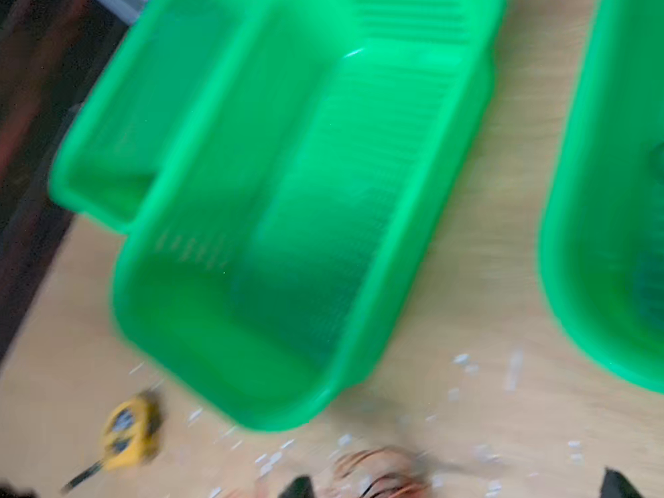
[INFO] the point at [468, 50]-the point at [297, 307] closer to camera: the point at [468, 50]
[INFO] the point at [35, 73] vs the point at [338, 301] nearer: the point at [338, 301]
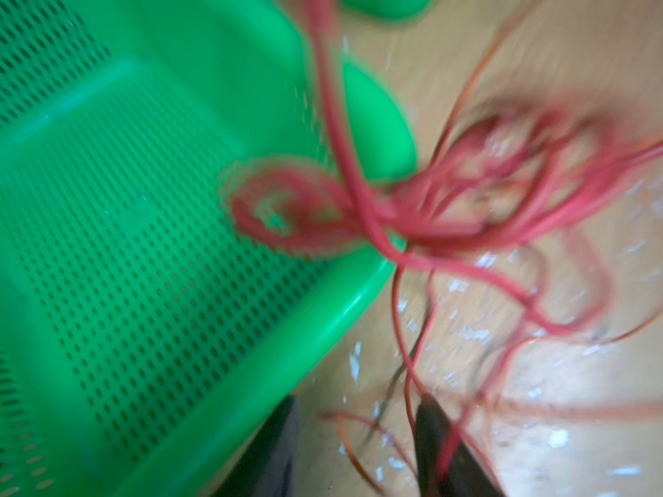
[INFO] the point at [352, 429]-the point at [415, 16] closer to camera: the point at [352, 429]
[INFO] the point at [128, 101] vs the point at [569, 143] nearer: the point at [569, 143]
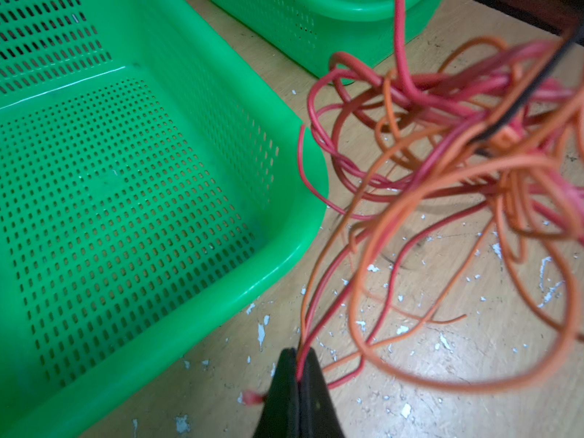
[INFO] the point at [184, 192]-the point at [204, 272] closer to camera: the point at [204, 272]
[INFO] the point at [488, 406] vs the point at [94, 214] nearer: the point at [488, 406]
